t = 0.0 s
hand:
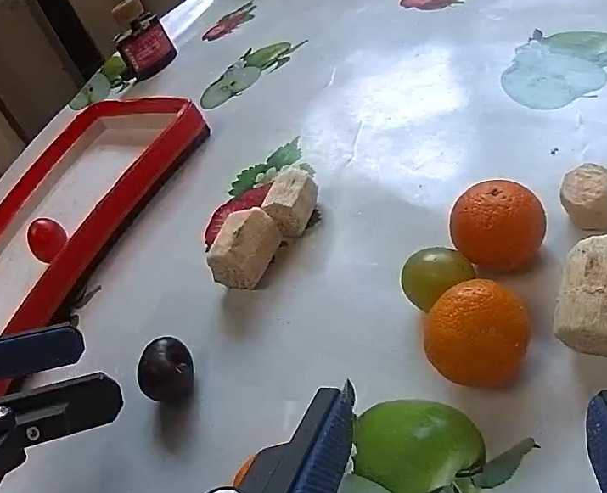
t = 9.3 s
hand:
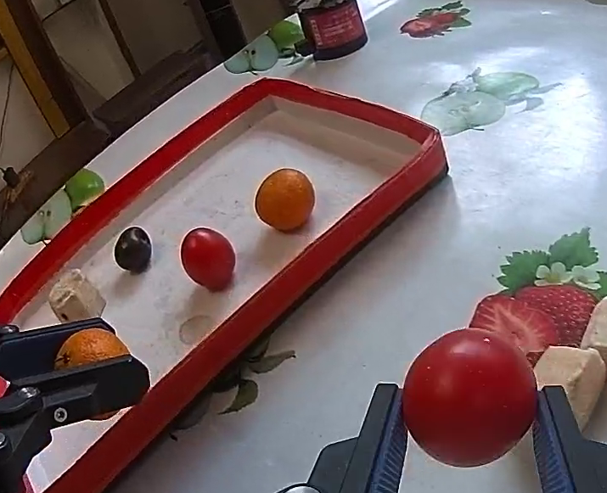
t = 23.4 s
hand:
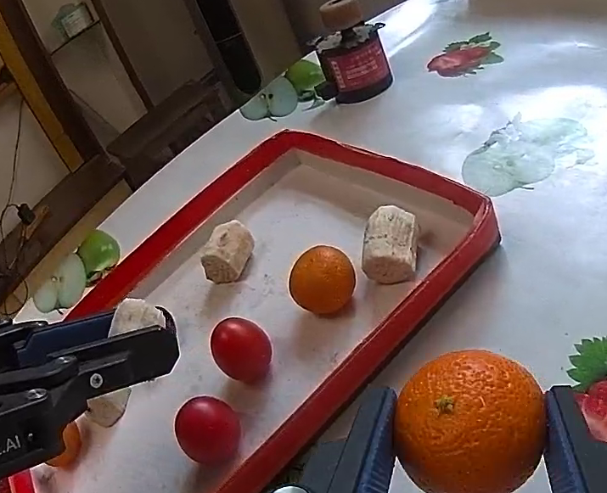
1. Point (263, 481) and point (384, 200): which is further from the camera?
Point (384, 200)
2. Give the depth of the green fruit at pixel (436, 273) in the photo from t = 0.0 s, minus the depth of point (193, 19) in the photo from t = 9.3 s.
-184.8 cm
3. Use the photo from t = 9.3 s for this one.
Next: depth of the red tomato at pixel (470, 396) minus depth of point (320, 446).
Approximately -10.8 cm
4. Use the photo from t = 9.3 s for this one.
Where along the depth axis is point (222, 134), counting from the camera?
Approximately 41.8 cm
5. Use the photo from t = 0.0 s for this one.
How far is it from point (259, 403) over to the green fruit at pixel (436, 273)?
Approximately 8.9 cm
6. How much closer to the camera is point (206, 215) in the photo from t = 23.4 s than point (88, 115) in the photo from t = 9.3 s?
165.6 cm
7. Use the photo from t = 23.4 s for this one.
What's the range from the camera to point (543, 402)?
Approximately 10.2 cm
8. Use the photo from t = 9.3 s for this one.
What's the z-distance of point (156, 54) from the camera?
Approximately 213.1 cm
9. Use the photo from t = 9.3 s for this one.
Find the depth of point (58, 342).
Approximately 20.2 cm
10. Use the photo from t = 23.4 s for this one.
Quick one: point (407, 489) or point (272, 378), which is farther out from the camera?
Point (272, 378)
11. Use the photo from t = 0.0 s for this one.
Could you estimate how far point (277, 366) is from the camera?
Approximately 21.3 cm
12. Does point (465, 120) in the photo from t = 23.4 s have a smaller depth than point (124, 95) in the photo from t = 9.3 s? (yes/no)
Yes
